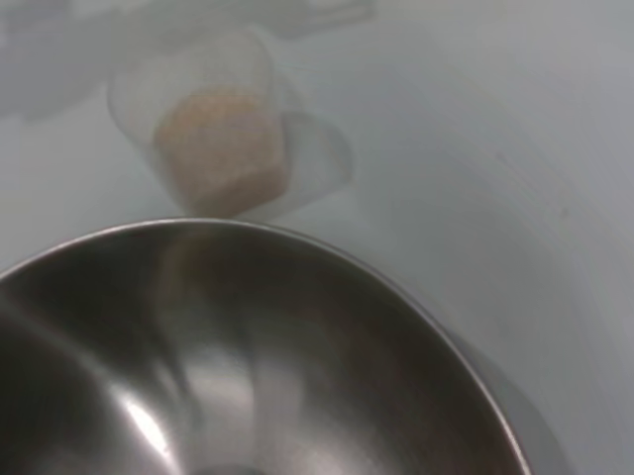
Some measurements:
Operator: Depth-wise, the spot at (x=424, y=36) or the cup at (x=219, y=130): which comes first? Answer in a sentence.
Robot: The cup at (x=219, y=130) is closest.
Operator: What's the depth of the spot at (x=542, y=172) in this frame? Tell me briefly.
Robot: Around 12.3 inches.
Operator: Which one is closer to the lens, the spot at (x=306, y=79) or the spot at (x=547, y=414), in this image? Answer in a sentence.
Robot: That would be the spot at (x=547, y=414).
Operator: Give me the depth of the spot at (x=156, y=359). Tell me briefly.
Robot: About 10.0 inches from the camera.
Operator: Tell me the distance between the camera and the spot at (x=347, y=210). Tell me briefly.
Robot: Somewhere near 12.2 inches.
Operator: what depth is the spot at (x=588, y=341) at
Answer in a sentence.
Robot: It's about 10.5 inches away.
